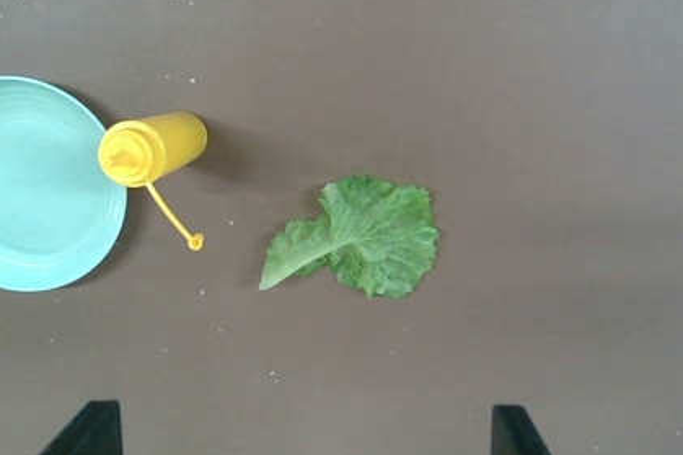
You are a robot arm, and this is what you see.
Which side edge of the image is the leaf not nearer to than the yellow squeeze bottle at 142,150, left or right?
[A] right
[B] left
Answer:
B
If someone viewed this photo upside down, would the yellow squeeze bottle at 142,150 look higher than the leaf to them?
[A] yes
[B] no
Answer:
B
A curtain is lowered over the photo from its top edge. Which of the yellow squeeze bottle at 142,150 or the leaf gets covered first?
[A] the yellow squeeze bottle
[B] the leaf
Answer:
A
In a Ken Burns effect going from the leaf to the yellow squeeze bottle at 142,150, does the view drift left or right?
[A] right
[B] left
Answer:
B
